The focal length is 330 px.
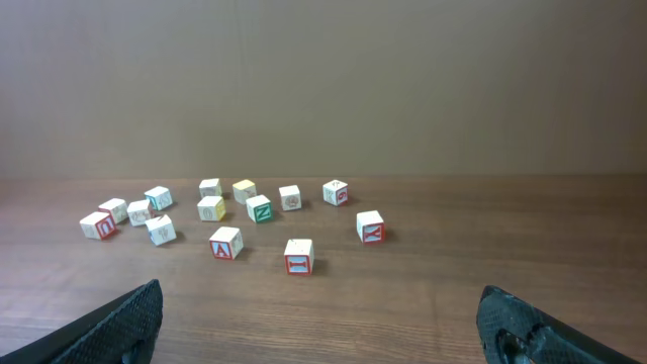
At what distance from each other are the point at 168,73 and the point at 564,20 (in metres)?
0.643

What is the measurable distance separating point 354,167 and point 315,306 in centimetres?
33.0

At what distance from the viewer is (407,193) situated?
1.789 feet

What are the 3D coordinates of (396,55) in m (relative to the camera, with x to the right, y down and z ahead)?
(0.122, -0.202, 0.523)

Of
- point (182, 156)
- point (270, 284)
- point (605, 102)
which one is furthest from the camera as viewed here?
point (182, 156)

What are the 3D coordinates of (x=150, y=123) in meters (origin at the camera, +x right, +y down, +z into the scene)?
(-0.336, -0.114, 0.644)

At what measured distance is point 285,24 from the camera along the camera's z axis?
0.528 meters

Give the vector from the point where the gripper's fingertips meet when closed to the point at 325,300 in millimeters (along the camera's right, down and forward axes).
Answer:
(5, 91, 251)

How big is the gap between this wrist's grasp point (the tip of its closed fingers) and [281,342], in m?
0.240

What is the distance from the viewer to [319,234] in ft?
1.507

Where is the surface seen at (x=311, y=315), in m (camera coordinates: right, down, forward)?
(-0.008, 0.135, 0.328)

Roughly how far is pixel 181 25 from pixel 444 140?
0.492 meters

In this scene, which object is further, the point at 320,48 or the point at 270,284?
the point at 320,48

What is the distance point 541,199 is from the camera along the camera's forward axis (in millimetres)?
496

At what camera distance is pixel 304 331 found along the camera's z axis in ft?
1.025

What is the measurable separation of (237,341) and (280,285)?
79mm

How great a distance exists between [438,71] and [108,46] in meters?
0.580

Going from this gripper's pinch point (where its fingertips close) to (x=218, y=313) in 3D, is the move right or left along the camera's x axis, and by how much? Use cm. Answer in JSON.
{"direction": "left", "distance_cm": 10.5}

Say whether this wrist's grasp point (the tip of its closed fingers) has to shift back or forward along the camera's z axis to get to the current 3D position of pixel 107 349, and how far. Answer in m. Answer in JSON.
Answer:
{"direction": "back", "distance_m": 0.023}

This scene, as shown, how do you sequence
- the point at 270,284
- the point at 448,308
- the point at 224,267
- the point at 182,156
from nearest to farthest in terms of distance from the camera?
the point at 448,308
the point at 270,284
the point at 224,267
the point at 182,156

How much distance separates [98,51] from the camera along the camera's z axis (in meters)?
0.594

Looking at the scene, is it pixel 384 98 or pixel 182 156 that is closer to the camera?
pixel 384 98

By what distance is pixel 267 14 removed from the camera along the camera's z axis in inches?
20.70

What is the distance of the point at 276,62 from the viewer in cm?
55.7

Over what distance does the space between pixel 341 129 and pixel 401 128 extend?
0.107m

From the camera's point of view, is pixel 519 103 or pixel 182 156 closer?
pixel 519 103

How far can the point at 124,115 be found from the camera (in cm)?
64.4
